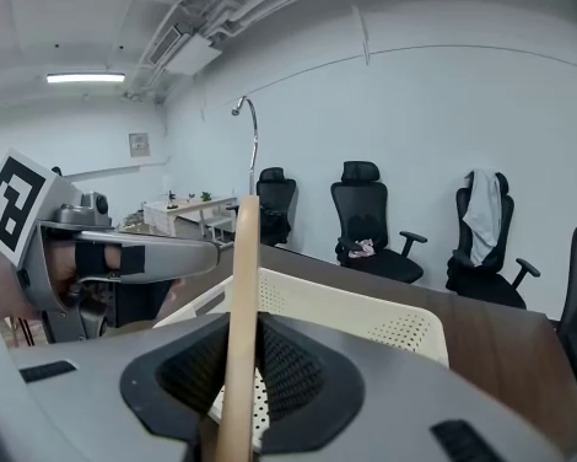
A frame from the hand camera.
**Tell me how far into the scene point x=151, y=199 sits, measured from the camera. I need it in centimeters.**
369.3 cm.

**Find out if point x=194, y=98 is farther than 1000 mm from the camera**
Yes.

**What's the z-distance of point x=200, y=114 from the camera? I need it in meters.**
2.682 m.

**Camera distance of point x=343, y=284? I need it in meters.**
0.576 m.

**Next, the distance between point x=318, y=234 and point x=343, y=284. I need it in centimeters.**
154.5 cm.

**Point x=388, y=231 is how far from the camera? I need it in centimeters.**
166.4 cm.

